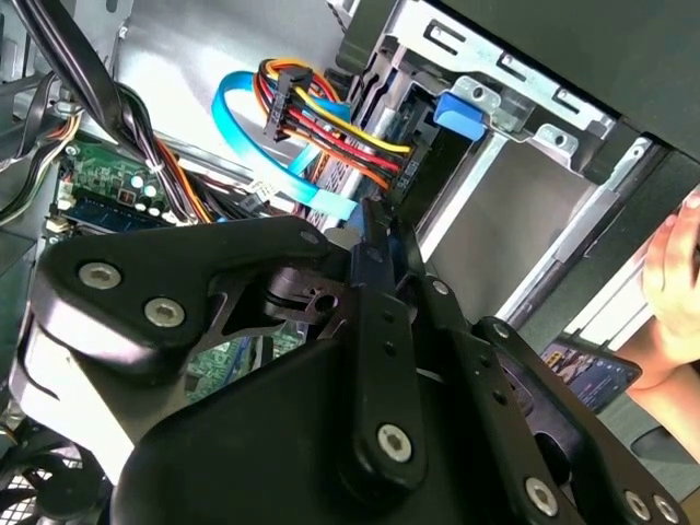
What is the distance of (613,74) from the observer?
128 mm

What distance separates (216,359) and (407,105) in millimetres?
297

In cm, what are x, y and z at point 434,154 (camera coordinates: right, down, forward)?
(3.1, -3.8, 15.7)

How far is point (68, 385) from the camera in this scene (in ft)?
0.226

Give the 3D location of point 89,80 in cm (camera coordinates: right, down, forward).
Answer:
(-9.8, -6.8, 16.2)

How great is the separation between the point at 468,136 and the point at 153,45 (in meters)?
0.219

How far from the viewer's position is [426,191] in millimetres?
164

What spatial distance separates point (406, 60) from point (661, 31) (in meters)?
0.080

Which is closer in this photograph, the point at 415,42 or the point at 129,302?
the point at 129,302

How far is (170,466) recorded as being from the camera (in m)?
0.054

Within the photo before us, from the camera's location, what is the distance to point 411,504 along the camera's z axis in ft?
0.212

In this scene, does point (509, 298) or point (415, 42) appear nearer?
point (415, 42)

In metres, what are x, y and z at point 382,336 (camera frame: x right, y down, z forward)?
(0.007, 0.015, 0.086)

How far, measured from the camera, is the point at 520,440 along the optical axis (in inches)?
2.98

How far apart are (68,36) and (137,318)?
13.9cm

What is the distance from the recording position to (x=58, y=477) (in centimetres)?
31.0

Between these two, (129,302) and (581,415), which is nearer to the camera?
(129,302)

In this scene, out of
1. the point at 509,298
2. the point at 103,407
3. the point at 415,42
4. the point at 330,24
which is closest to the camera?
the point at 103,407

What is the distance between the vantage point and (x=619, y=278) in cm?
39.2

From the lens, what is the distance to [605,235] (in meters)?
0.155

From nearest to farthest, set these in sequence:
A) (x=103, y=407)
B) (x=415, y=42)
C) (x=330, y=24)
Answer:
(x=103, y=407) → (x=415, y=42) → (x=330, y=24)

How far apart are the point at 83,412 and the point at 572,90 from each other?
150 millimetres
